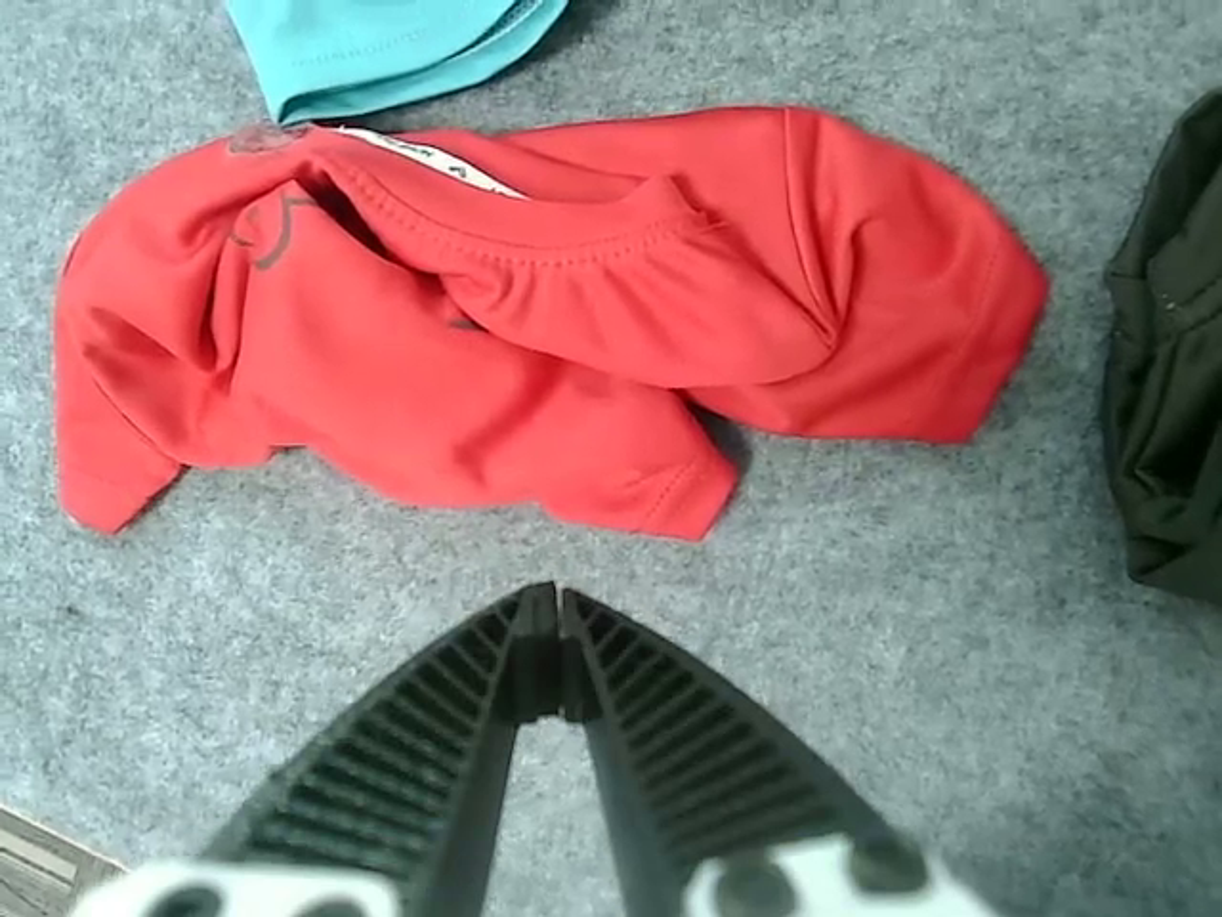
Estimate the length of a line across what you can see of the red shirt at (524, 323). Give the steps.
True size ≈ 28.7 cm
Endpoints: (54, 323), (1037, 323)
Size in pixels = 1037 − 54 = 983 px
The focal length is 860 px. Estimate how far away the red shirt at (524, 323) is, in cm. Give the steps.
Distance from the camera = focal length × true size / size in pixels = 860 × 28.7 / 983 = 25.1 cm
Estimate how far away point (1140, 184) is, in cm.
23.5
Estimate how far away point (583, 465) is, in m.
0.238
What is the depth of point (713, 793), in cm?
8.7
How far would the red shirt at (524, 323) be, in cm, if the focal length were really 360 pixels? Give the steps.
Distance from the camera = focal length × true size / size in pixels = 360 × 28.7 / 983 = 10.5 cm
